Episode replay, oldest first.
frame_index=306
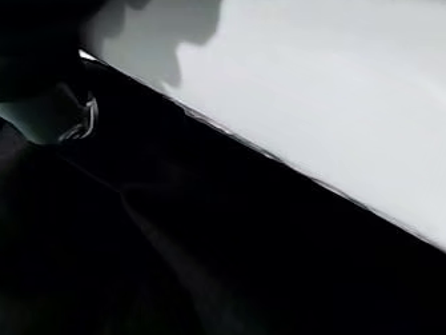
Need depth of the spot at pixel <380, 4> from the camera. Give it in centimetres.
5.6 centimetres.
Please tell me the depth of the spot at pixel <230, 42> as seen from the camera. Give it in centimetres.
7.1 centimetres.
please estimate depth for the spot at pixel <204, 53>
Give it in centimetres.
7.5 centimetres.
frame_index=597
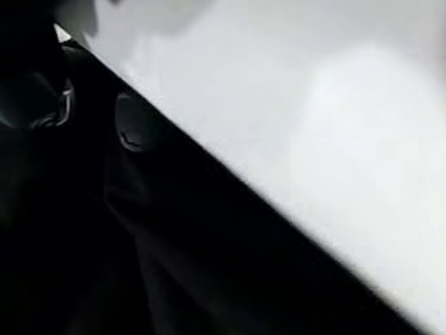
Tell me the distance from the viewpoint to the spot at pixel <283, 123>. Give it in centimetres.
6.0 centimetres.
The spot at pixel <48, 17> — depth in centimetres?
7.2 centimetres.
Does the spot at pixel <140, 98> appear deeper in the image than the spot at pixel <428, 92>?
Yes.
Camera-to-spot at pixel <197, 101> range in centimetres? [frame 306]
8.0 centimetres.
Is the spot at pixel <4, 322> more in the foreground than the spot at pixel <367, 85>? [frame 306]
No.
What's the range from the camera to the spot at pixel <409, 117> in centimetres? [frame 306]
5.8 centimetres.
